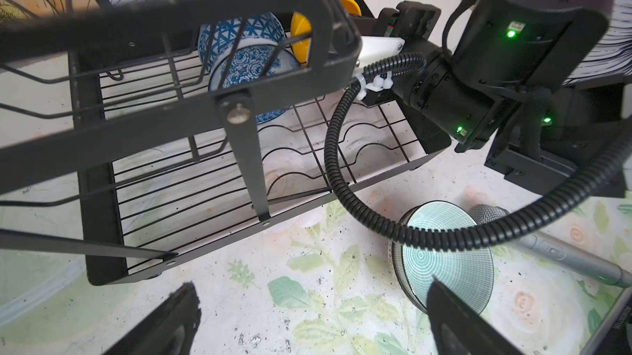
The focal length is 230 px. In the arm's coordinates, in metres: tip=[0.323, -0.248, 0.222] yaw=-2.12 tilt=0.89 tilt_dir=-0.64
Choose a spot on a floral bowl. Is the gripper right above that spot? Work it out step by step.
Floral bowl: pixel (252, 68)
Spot straight below the gripper: (291, 284)
Gap right in the picture ≈ -0.064 m
Gap up in the picture ≈ 0.253 m
Picture right, in the arm's axes = (cos(yaw), sin(yaw)) = (cos(-2.12), sin(-2.12)) = (-0.522, -0.853)
Picture up, in the arm's axes = (-sin(yaw), cos(yaw)) = (0.853, -0.522)
Move = gap right * picture right + gap up * picture up = -0.064 * (-0.522, -0.853) + 0.253 * (0.853, -0.522) = (0.249, -0.077) m
Target = tip + move = (0.323, -0.248) + (0.249, -0.077) = (0.572, -0.325) m
Distance to move = sqrt(0.249^2 + (-0.077)^2) = 0.261 m
Lined up (within 0.02 m)? 0.261 >= 0.02, so no
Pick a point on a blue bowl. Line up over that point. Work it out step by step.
Blue bowl: pixel (256, 28)
Spot straight below the gripper: (291, 284)
Gap right in the picture ≈ -0.053 m
Gap up in the picture ≈ 0.253 m
Picture right, in the arm's axes = (cos(yaw), sin(yaw)) = (cos(-2.12), sin(-2.12)) = (-0.522, -0.853)
Picture up, in the arm's axes = (-sin(yaw), cos(yaw)) = (0.853, -0.522)
Move = gap right * picture right + gap up * picture up = -0.053 * (-0.522, -0.853) + 0.253 * (0.853, -0.522) = (0.243, -0.087) m
Target = tip + move = (0.323, -0.248) + (0.243, -0.087) = (0.566, -0.335) m
Distance to move = sqrt(0.243^2 + (-0.087)^2) = 0.258 m
Lined up before the move (within 0.02 m)? 0.258 >= 0.02, so no
